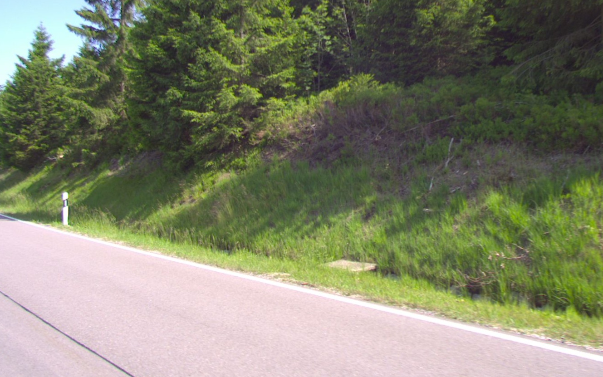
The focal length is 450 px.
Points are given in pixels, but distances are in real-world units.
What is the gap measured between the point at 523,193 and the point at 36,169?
38.6 meters

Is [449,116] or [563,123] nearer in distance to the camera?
[563,123]

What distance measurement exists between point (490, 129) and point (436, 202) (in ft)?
6.99

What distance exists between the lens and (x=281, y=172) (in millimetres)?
12611

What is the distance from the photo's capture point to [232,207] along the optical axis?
40.5 feet

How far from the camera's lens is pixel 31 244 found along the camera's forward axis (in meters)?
10.8

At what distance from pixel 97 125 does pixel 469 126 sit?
2121cm

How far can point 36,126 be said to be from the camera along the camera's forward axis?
36.2 meters

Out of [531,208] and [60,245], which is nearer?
[531,208]

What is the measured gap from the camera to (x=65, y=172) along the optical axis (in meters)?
30.2

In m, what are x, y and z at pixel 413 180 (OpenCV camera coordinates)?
(2.42, -0.16, 9.63)

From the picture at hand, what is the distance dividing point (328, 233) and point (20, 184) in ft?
110

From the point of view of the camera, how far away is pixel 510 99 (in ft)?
36.3

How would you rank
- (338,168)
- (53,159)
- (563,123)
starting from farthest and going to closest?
(53,159) → (338,168) → (563,123)

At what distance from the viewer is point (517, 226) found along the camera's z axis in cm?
722

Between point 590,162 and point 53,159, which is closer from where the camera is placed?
point 590,162

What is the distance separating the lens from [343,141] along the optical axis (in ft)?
39.4

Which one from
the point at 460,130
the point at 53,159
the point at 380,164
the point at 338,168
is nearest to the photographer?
the point at 460,130

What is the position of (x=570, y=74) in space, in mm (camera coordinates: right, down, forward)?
(6135, -2518, 9854)

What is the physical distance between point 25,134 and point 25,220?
899 inches

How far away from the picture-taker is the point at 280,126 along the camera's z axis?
1435cm

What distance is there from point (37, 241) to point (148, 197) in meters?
4.92

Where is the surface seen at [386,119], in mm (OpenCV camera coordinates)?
(2216, -1738, 11574)
